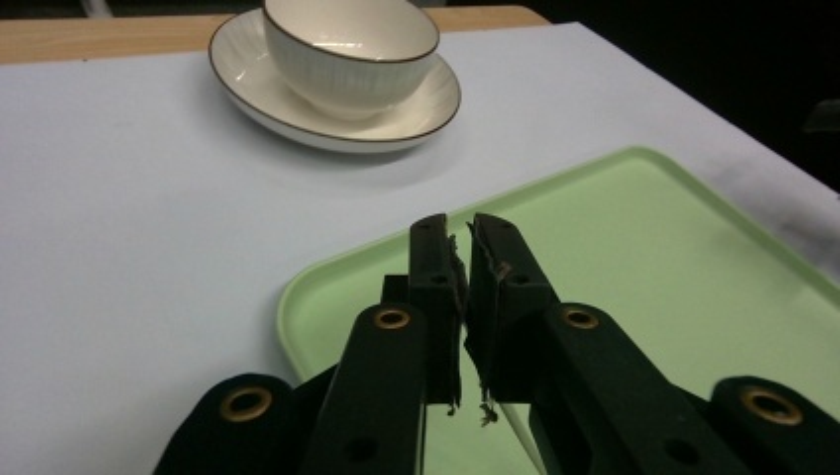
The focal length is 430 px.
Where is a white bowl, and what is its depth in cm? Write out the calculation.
Pixel: (359, 80)
Opposite edges: (274, 60), (432, 60)
Span in pixels = 432 - 274 = 158 px
True span ≈ 9.8 cm
Depth = focal length * true span / span in pixels = 430 * 9.8 / 158 = 26.7 cm
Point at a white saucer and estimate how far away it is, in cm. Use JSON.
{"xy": [401, 127], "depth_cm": 31.2}
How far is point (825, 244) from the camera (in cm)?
39.6
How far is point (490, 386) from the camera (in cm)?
8.4
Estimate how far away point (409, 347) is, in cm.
6.5
